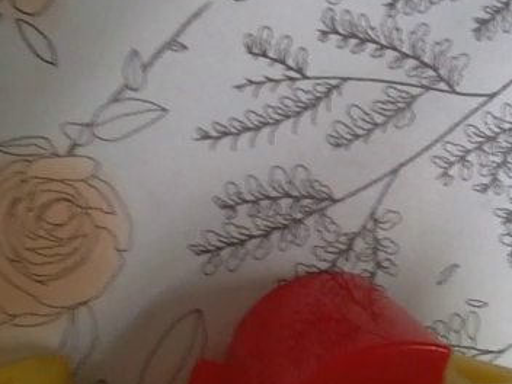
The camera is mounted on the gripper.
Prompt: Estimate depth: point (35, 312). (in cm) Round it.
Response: The estimated depth of point (35, 312) from the camera is 9 cm.

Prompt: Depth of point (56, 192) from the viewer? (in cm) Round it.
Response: The distance from the camera to point (56, 192) comes out to 9 cm.

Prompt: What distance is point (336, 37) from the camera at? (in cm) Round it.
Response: The camera depth at point (336, 37) is 9 cm.

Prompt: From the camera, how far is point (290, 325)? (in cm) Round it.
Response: From the viewpoint of this photo, point (290, 325) is 8 cm away.

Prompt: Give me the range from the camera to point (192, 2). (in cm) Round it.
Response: The camera is separated from point (192, 2) by 9 cm.

